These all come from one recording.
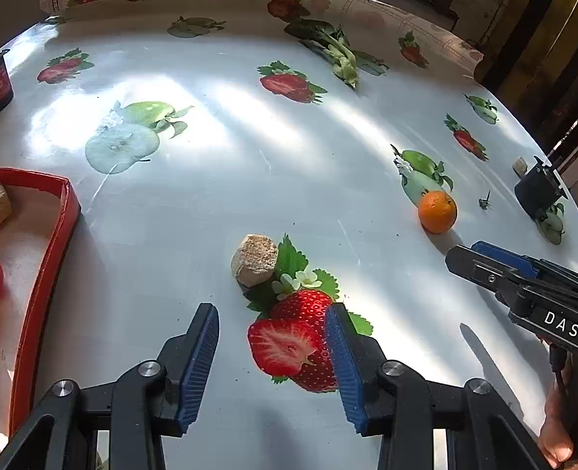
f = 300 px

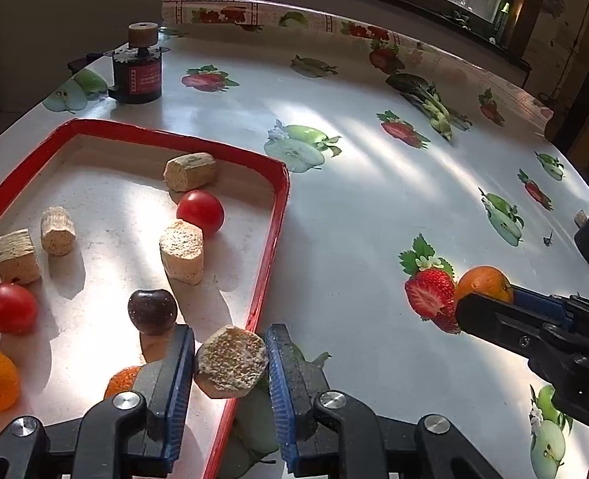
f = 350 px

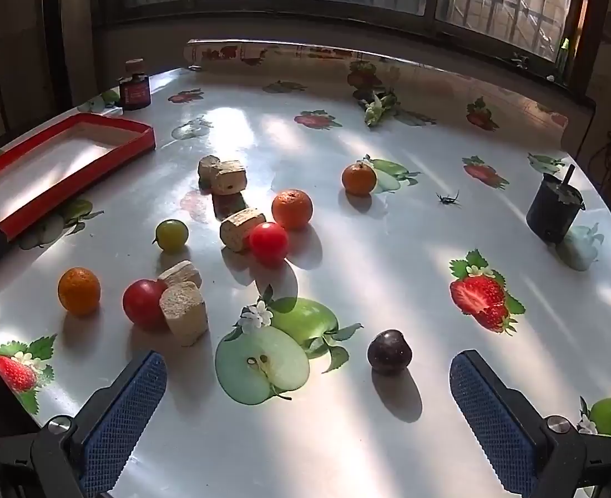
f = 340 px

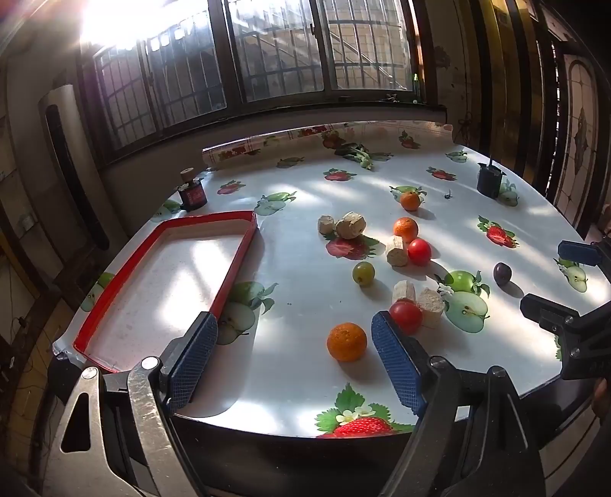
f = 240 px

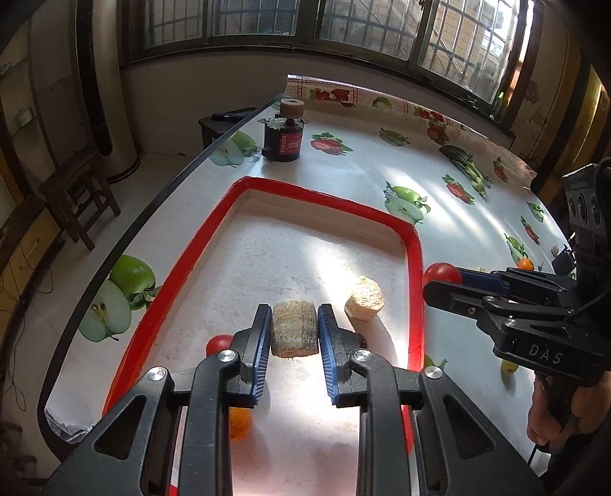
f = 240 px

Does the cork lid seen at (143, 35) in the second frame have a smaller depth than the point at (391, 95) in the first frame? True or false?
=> True
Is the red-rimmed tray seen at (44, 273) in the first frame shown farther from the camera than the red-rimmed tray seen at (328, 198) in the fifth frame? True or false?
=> False
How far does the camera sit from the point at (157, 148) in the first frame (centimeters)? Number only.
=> 20.7
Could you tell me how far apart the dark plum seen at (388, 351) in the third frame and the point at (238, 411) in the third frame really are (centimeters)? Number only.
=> 9.6
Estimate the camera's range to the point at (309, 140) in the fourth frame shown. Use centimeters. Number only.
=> 69.1
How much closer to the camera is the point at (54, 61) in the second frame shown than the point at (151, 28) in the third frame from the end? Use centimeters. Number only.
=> 28.7
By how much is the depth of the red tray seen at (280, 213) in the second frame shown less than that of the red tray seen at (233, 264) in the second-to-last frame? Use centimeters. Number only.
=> 4.0
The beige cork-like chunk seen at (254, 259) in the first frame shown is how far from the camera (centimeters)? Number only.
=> 16.0
